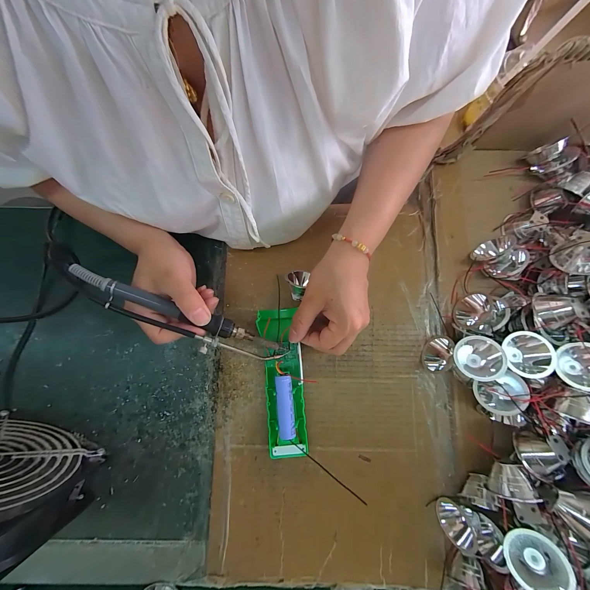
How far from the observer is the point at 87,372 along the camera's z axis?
30.4cm

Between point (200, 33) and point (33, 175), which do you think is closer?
point (200, 33)

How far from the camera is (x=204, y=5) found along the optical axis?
0.134 metres

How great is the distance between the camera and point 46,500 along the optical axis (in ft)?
0.671

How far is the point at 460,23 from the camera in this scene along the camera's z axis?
0.166 metres

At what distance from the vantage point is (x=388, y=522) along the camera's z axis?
0.884 feet

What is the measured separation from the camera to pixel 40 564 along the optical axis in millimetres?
250

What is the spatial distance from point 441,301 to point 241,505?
12.73 inches

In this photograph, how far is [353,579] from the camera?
25.8cm

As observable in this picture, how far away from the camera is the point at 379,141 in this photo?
0.255 m

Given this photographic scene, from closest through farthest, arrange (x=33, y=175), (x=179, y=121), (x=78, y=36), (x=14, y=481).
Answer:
1. (x=78, y=36)
2. (x=179, y=121)
3. (x=14, y=481)
4. (x=33, y=175)

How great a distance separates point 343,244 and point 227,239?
13.2 centimetres

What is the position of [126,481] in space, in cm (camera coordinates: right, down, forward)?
(-18.5, 20.6, 27.8)

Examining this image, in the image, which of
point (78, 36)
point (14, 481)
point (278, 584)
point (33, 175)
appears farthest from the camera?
point (278, 584)

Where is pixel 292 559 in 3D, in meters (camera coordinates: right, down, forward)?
(-0.003, 0.273, 0.261)

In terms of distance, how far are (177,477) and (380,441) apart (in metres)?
0.232

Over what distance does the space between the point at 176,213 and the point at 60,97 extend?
101 mm

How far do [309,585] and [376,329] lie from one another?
0.893 feet

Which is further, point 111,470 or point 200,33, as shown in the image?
point 111,470

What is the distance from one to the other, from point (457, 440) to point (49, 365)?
478 millimetres

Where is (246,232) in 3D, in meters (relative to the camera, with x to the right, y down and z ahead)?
(-0.053, -0.067, 0.272)

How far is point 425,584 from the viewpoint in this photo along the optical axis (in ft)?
0.843

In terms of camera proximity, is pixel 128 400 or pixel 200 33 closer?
pixel 200 33
